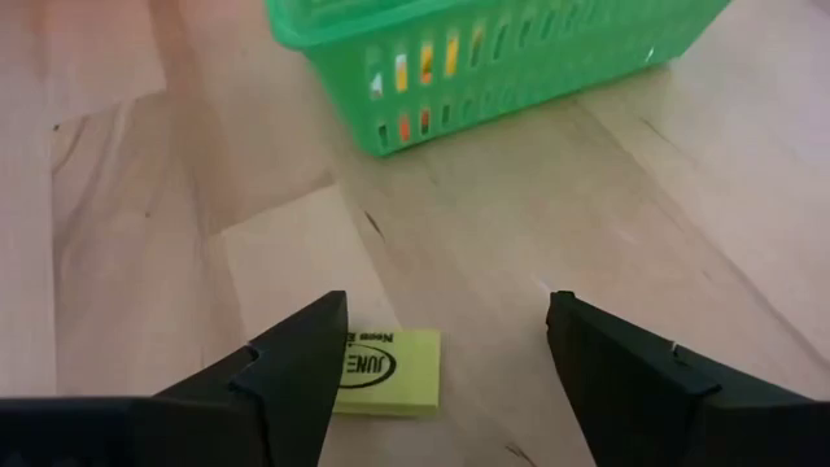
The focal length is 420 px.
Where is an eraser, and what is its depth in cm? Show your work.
Location: (387, 371)
Opposite edges: (386, 415), (388, 331)
Span in pixels = sqrt((388 - 386)^2 + (415 - 331)^2) = 84 px
Actual span: about 2.1 cm
Distance from the camera = focal length * actual span / span in pixels = 420 * 2.1 / 84 = 10.5 cm
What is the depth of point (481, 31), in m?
0.106
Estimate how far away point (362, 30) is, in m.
0.092
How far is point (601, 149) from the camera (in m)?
0.143
